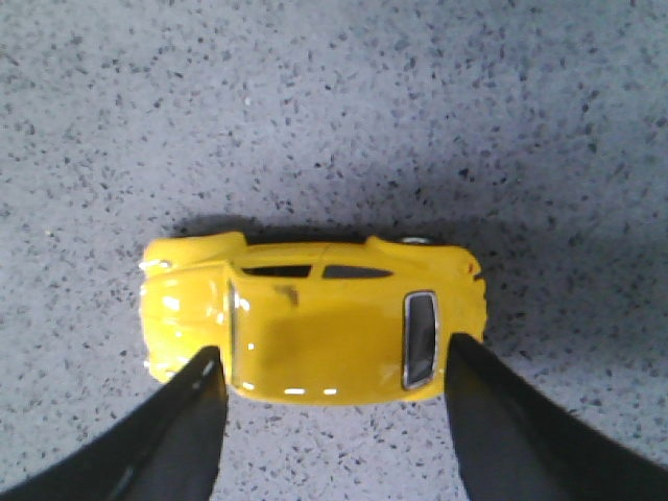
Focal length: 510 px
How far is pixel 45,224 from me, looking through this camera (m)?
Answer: 0.178m or so.
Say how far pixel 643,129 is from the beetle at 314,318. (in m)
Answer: 0.109m
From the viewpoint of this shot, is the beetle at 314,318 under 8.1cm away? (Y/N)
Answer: N
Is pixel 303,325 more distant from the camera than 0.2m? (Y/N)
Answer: N
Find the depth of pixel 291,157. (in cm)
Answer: 16.3cm from the camera.
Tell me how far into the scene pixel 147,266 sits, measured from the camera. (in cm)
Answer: Looks like 15.5cm.
